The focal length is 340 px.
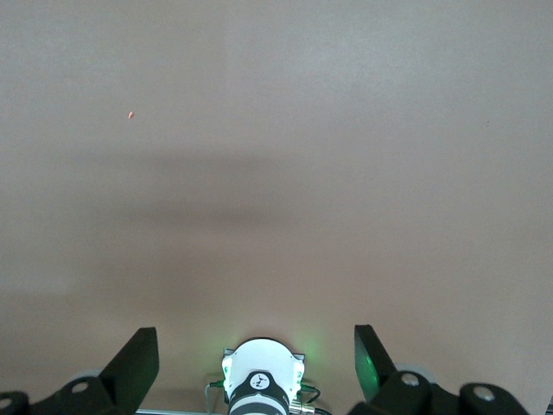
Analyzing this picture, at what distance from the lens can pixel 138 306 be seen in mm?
755

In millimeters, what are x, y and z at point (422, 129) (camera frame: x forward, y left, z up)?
(607, -262, 145)

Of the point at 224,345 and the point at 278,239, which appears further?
the point at 224,345

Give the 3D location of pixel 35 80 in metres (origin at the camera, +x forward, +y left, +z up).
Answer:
(0.610, 0.447, 0.236)

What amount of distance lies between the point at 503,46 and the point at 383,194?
317 mm

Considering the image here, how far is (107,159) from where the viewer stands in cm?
65.1

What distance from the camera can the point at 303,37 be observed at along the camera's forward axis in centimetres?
56.8

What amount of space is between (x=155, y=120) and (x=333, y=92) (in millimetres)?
333

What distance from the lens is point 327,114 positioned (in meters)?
0.61

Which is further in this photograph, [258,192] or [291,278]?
[291,278]

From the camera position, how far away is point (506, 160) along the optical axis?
0.62m

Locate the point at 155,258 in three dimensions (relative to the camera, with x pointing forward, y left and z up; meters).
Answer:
(0.714, 0.263, -0.105)

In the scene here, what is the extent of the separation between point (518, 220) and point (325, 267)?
392 mm

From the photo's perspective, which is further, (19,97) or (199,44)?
(19,97)

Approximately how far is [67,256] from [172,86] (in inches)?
17.25

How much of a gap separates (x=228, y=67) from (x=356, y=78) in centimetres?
22.6

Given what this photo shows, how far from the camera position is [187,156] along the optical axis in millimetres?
642

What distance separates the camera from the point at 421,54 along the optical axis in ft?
1.86

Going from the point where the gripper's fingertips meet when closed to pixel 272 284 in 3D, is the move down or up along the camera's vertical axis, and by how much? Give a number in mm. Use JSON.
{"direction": "down", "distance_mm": 104}

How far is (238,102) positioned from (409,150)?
328 millimetres

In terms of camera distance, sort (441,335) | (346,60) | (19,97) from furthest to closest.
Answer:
1. (441,335)
2. (19,97)
3. (346,60)

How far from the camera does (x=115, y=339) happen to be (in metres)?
0.79

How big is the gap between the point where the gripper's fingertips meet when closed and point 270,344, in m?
0.63

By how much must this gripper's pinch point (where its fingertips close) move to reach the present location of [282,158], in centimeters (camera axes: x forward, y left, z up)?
(47.2, -1.9, 15.5)

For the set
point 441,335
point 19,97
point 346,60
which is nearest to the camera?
point 346,60

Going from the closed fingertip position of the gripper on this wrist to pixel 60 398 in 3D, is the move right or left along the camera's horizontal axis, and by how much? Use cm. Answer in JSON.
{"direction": "left", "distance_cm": 5.5}

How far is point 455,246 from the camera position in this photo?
67.6 centimetres
